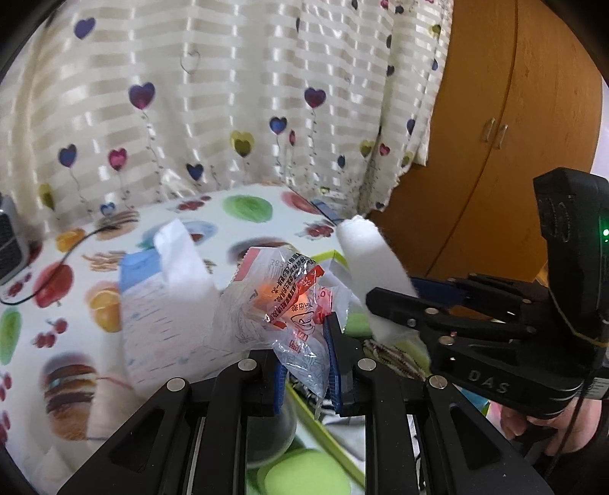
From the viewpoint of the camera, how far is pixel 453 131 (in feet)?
2.143

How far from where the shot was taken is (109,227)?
0.979 feet

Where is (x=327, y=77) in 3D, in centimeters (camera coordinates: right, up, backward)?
(6.6, 51.3, -51.7)

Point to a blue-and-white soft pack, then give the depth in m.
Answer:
(152, 297), 0.155 m

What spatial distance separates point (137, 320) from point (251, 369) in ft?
0.416

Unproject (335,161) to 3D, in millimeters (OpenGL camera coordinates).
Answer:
(105, 322, -727)

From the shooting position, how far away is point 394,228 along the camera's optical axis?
1.003 meters

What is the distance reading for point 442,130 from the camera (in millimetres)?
688

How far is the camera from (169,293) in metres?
0.153

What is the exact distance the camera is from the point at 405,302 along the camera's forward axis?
0.414 feet

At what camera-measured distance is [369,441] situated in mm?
50

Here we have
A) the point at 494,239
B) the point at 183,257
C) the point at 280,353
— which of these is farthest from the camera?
the point at 494,239

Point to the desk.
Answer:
[76,305]

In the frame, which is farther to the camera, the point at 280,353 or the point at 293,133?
the point at 293,133

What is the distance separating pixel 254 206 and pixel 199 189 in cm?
21.1

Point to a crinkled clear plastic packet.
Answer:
(289, 301)

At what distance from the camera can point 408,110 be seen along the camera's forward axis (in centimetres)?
64.9

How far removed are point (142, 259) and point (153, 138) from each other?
38.8 centimetres

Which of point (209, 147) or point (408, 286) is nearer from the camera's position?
point (408, 286)

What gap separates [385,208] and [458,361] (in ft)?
3.336
